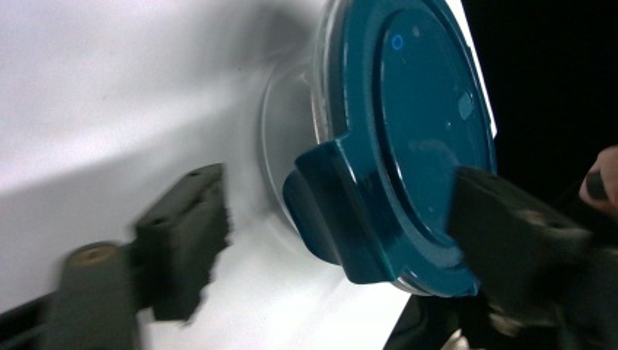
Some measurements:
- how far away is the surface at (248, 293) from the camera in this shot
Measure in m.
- 0.139 m
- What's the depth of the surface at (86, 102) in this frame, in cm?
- 10.6 cm
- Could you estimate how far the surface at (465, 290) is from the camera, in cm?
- 11.9 cm
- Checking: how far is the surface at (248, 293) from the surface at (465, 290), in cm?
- 8.9 cm
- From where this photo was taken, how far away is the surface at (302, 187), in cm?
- 10.0 cm
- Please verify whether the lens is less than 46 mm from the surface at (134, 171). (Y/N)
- N
